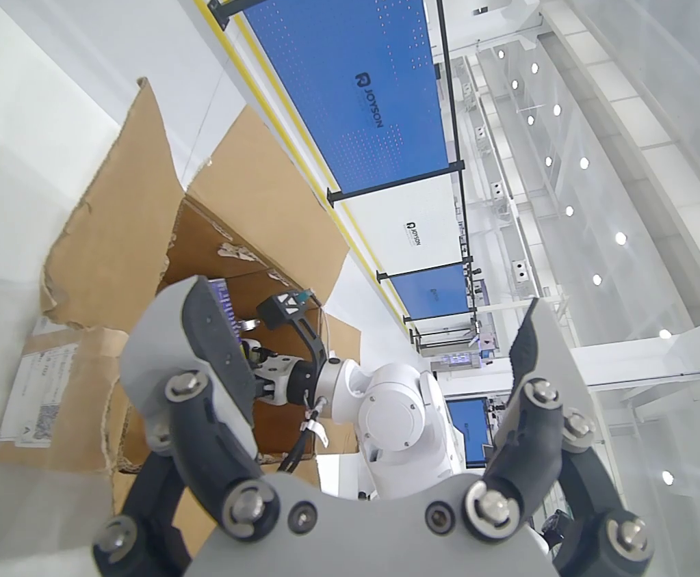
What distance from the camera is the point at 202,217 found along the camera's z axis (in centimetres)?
33.2

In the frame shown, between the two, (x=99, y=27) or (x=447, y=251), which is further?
(x=447, y=251)

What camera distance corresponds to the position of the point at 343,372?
394 millimetres

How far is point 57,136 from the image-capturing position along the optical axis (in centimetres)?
36.6

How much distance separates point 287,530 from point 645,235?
6.609m

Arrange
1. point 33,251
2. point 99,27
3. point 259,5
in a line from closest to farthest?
point 33,251
point 99,27
point 259,5

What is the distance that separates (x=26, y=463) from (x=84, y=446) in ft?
0.560

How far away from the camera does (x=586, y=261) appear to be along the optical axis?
558.5cm

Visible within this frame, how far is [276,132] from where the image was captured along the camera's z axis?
2206 millimetres

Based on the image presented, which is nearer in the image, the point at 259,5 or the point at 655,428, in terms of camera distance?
the point at 259,5

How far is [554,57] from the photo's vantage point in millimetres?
5828

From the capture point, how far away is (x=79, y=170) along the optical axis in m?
0.385

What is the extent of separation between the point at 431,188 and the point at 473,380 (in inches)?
175.30

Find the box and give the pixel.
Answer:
(127,247)

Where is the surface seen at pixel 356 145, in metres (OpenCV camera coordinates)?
(0.054, -1.084, 2.468)

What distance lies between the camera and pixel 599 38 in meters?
5.050

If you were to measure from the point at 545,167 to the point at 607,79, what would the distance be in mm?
1708

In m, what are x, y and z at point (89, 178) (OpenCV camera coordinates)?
(-0.309, -0.131, 0.395)
